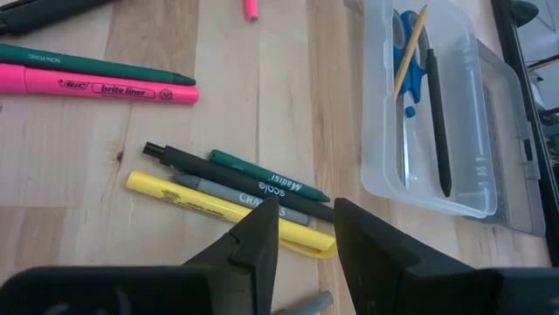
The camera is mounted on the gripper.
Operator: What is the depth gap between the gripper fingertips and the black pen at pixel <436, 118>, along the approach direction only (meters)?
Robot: 0.172 meters
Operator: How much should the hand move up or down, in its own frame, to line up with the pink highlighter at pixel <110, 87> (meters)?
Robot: up: 0.040 meters
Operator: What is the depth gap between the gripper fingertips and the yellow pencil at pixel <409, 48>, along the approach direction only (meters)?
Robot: 0.188 meters
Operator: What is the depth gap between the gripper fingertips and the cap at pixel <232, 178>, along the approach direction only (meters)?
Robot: 0.051 meters
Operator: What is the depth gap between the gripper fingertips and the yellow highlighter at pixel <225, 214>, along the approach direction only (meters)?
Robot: 0.039 meters
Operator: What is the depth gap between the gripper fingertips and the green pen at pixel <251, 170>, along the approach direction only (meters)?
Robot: 0.059 meters
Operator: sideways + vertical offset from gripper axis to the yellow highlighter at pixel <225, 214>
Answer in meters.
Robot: left: 0.041 meters / down: 0.027 meters
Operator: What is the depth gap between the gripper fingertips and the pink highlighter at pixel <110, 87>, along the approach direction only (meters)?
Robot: 0.044 meters
